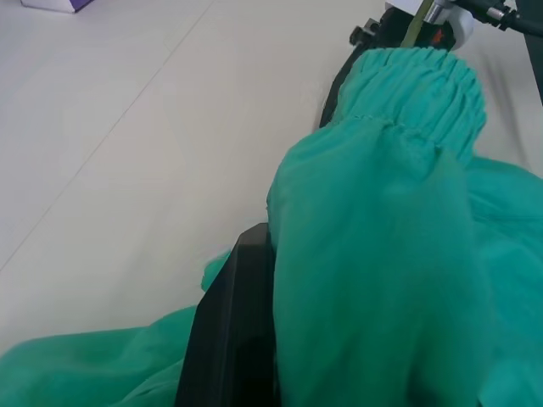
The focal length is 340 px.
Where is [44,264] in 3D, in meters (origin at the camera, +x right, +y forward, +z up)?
(-0.153, 0.225, -0.040)

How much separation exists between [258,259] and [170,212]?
0.190m

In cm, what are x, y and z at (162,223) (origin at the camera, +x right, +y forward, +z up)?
(-7.7, 23.8, -1.3)

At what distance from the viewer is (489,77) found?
31.6 centimetres

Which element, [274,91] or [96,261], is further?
[274,91]

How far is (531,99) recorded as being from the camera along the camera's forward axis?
29.4cm

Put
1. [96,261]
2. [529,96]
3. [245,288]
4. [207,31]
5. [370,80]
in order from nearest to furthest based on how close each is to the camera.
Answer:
[245,288]
[370,80]
[96,261]
[529,96]
[207,31]

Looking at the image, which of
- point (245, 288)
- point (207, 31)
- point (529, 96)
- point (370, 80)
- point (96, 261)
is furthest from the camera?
point (207, 31)

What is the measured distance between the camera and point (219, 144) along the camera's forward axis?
283 mm

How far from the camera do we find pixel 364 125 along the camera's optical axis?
0.263ft

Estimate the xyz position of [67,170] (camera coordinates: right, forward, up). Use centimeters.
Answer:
(-16.7, 27.3, 2.8)

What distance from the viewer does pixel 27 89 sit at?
13.38 inches

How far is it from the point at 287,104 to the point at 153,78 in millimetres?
147

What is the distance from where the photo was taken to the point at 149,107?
1.040ft

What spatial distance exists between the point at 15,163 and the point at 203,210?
0.175 meters

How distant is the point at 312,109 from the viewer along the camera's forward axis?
0.987 feet

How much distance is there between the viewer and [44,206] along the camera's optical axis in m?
0.253

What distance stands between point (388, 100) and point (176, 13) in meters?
0.432

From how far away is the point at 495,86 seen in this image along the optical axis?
12.10 inches

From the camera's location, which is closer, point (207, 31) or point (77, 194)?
point (77, 194)

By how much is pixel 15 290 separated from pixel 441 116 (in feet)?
0.847

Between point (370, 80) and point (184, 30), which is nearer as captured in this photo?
point (370, 80)

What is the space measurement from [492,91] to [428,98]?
0.284 metres
